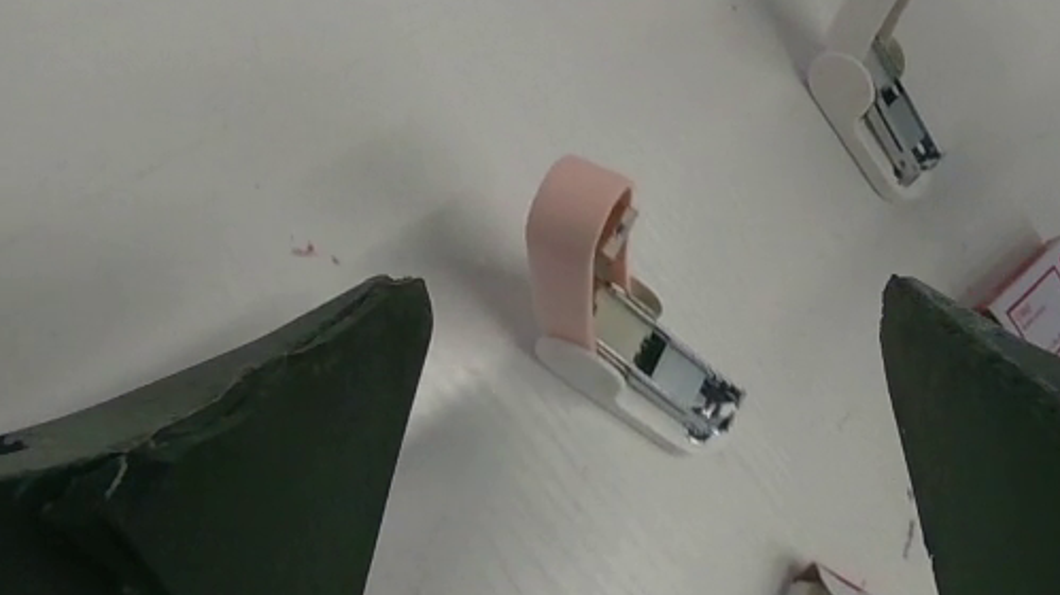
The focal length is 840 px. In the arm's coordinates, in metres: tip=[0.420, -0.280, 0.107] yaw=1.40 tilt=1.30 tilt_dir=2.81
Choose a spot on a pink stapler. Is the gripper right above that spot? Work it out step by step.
Pink stapler: pixel (606, 343)
Going straight down, the gripper lands at: (485, 369)
Error right in the image ~ 0.024 m
Error up in the image ~ 0.006 m
Image right, in the arm's axes = (cos(yaw), sin(yaw)) = (cos(1.40), sin(1.40)) = (0.170, 0.985)
Image up, in the arm's axes = (-sin(yaw), cos(yaw)) = (-0.985, 0.170)
Move = error right * image right + error up * image up = 0.024 * (0.170, 0.985) + 0.006 * (-0.985, 0.170) = (-0.002, 0.025) m
Target = tip + move = (0.420, -0.280) + (-0.002, 0.025) = (0.418, -0.255) m
Length of the move = sqrt((-0.002)**2 + 0.025**2) = 0.025 m
Lined up (within 0.02 m)? 0.025 >= 0.02, so no
